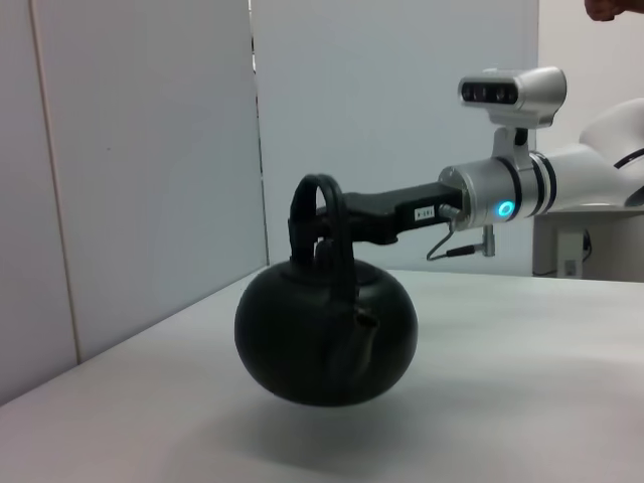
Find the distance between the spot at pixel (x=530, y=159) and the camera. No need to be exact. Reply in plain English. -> Seen from the camera, the spot at pixel (x=530, y=159) lies at a depth of 19 inches.
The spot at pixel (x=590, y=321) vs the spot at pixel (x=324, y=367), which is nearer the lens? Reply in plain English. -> Out of the spot at pixel (x=590, y=321) and the spot at pixel (x=324, y=367), closest to the camera is the spot at pixel (x=324, y=367).
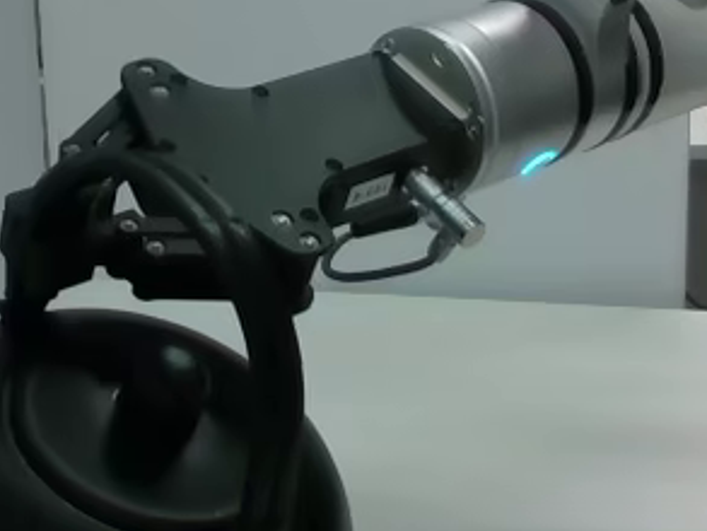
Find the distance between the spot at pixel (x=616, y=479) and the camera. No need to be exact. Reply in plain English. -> Seen from the camera, the spot at pixel (x=616, y=479) lies at a depth of 24 inches.
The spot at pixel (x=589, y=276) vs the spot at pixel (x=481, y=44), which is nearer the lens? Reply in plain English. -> Out of the spot at pixel (x=589, y=276) and the spot at pixel (x=481, y=44), closest to the camera is the spot at pixel (x=481, y=44).
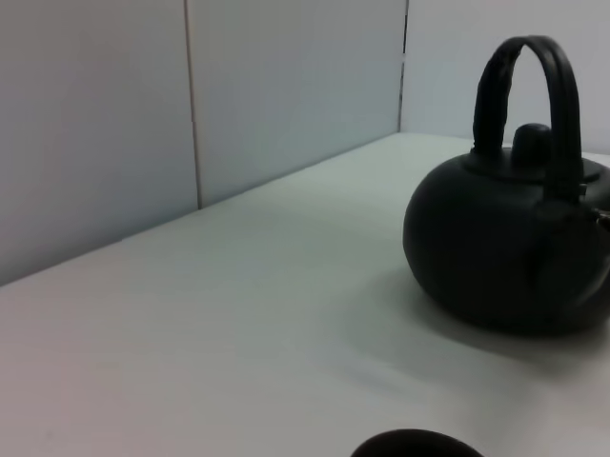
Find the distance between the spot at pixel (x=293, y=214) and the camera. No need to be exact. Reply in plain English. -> Seen from the camera, the spot at pixel (x=293, y=214) lies at a depth of 20 inches.
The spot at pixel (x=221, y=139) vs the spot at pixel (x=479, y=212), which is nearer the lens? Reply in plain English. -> Out of the spot at pixel (x=221, y=139) and the spot at pixel (x=479, y=212), closest to the camera is the spot at pixel (x=479, y=212).
